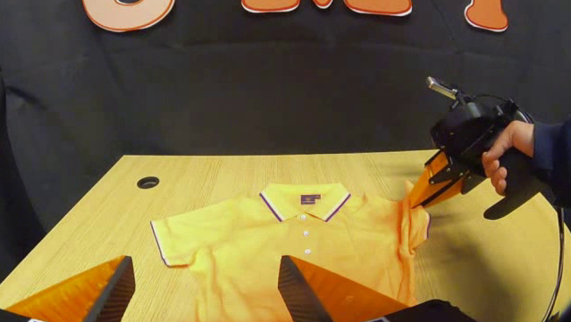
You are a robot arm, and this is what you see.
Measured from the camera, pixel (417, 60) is 0.57 meters away.
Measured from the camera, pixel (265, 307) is 0.33 meters away.
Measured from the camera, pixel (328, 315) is 0.10 meters away.
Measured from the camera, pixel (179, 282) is 0.36 meters away.
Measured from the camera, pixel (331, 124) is 0.67 meters away.
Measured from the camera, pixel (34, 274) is 0.30 meters away.
